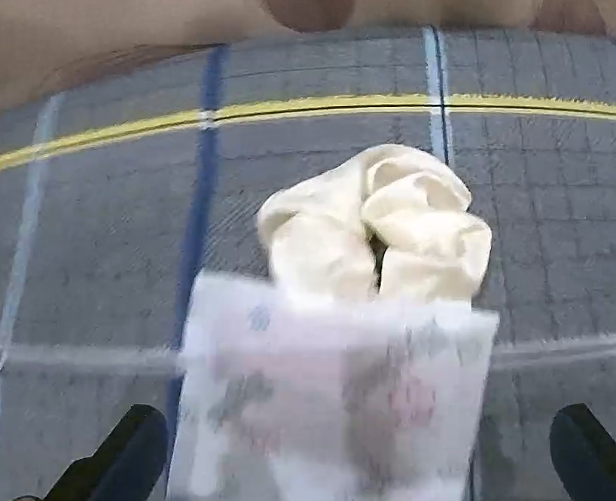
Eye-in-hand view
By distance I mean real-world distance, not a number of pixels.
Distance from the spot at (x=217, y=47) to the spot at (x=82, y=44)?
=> around 7.7 centimeters
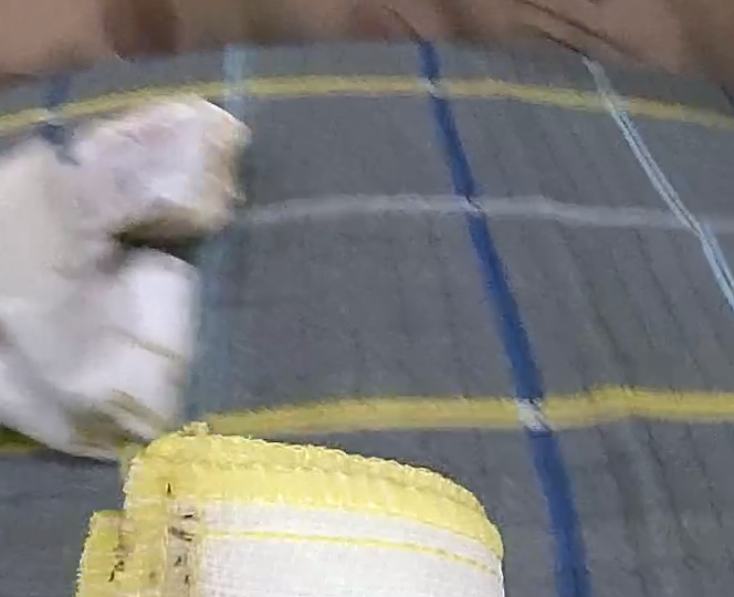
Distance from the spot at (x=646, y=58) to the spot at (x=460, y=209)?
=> around 23.5 centimeters
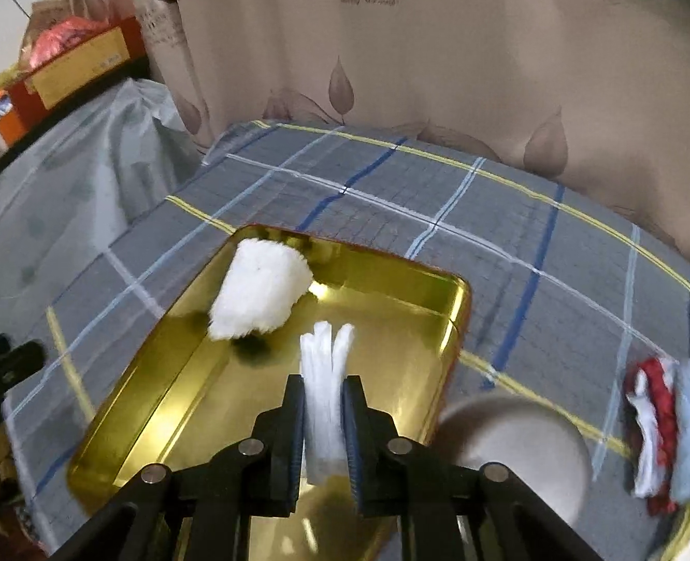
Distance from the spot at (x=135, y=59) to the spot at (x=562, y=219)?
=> around 88.8 centimeters
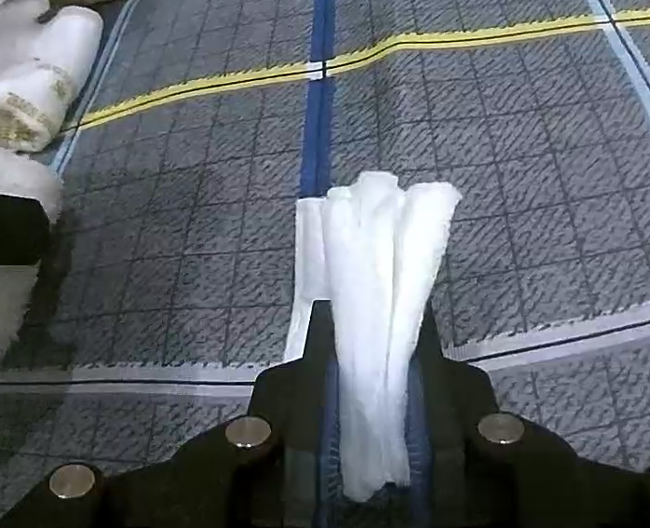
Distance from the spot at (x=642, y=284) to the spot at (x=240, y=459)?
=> around 9.5 centimeters
